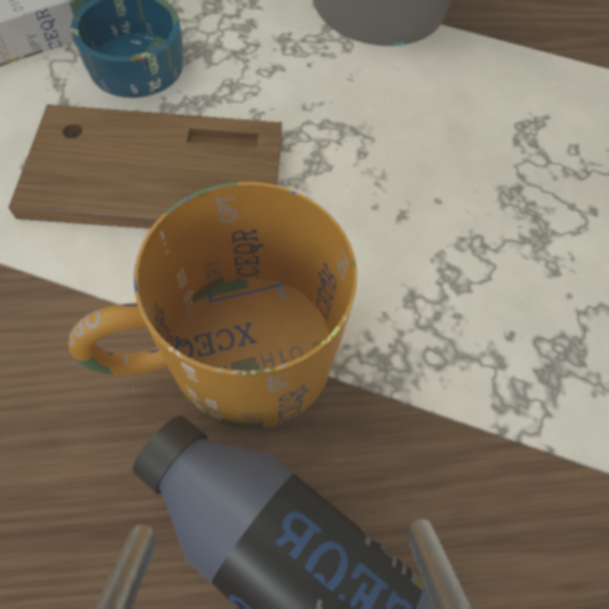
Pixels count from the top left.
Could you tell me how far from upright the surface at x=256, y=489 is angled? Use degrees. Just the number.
68
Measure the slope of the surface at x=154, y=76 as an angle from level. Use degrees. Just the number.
86
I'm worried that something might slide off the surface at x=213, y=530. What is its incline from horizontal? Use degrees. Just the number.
26
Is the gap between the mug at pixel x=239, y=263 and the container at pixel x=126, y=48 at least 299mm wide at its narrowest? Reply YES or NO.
NO
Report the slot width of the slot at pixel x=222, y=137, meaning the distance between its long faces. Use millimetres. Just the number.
11
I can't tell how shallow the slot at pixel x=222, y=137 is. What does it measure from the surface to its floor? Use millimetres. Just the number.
6
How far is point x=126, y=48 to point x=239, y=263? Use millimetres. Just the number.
197
